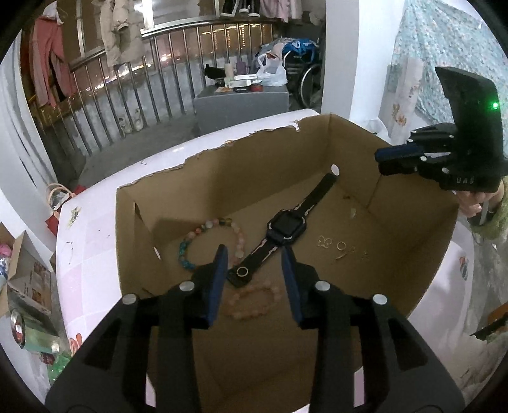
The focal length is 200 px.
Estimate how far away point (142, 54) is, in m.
0.989
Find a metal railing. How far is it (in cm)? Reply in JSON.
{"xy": [163, 84], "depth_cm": 155.2}
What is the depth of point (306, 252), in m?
0.227
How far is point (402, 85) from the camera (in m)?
0.896
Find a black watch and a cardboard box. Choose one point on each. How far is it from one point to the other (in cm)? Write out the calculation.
Black watch: at (284, 228), depth ~ 23.4 cm
Cardboard box: at (256, 364), depth ~ 14.3 cm
Offset in the image plane ~ 13.2 cm
Depth offset = 23.4 - 14.3 = 9.1 cm
Straight-line distance = sqrt(offset in the image plane**2 + depth offset**2) = sqrt(13.2**2 + 9.1**2) = 16.0 cm
